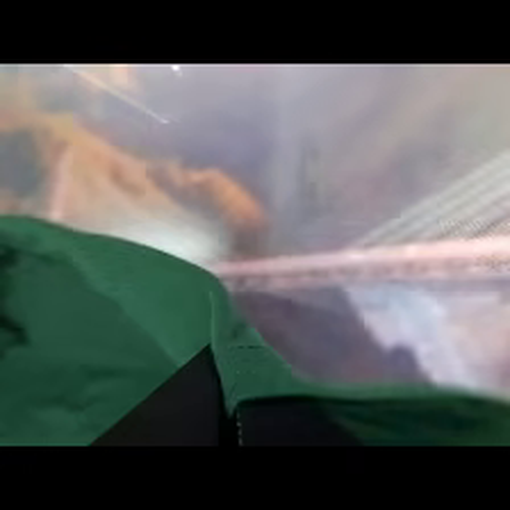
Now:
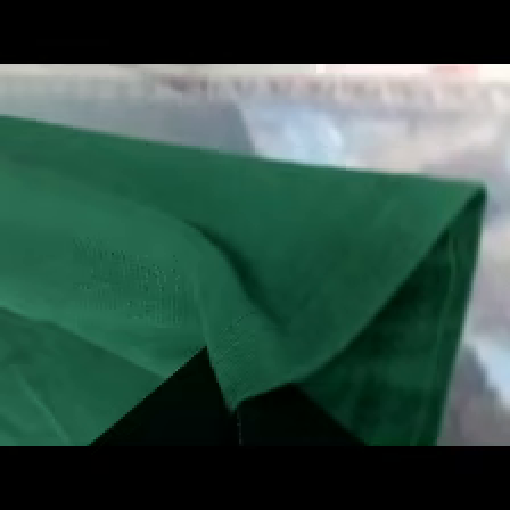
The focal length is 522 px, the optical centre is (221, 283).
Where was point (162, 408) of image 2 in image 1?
on the gripper
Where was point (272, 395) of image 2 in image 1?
on the gripper
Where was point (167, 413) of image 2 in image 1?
on the gripper
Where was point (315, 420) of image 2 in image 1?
on the gripper
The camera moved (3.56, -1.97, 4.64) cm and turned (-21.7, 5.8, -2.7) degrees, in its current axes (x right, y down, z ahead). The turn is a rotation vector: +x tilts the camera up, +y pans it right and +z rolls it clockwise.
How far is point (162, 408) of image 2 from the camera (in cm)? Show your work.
In image 1: it moves with the camera, so can't triangulate
Depth by eye ≈ 13.6 cm
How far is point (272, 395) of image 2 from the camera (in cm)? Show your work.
In image 1: it moves with the camera, so can't triangulate
Depth by eye ≈ 14.1 cm
